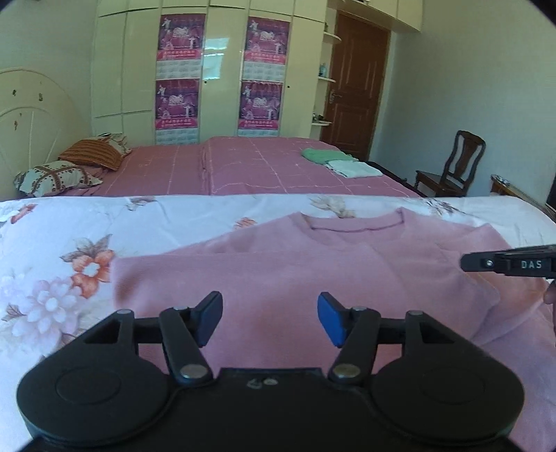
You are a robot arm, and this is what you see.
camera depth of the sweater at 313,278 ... 22 centimeters
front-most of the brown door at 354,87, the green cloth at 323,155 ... the green cloth
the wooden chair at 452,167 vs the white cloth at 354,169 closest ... the white cloth
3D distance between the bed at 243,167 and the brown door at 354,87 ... 237 centimeters
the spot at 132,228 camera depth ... 25 centimeters
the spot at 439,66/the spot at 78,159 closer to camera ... the spot at 78,159
